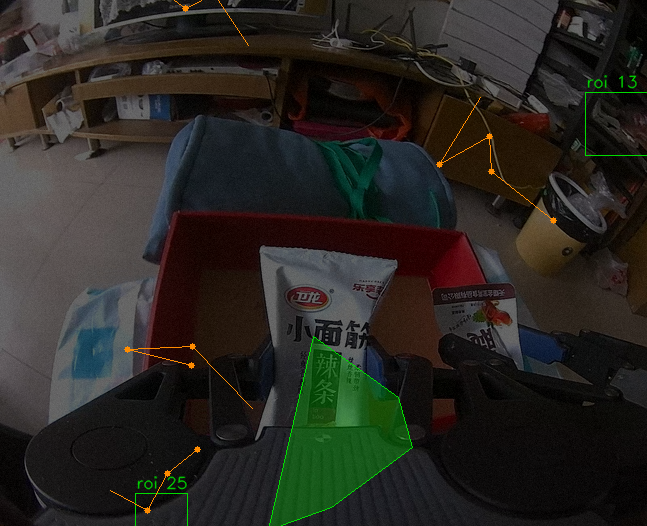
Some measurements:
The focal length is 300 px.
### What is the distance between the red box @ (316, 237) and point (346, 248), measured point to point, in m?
around 0.035 m

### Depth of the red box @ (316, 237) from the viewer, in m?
around 0.267 m

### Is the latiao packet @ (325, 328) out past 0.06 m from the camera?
yep

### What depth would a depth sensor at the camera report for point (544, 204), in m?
around 0.720 m

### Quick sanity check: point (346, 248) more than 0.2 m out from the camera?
yep

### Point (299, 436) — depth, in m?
around 0.059 m

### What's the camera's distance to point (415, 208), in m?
around 0.351 m

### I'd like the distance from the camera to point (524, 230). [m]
around 0.850 m

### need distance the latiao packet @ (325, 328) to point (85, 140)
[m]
around 1.299 m

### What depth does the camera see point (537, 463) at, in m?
around 0.040 m

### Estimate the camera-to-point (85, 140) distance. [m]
around 0.834 m

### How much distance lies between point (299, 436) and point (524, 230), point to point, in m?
around 1.058 m

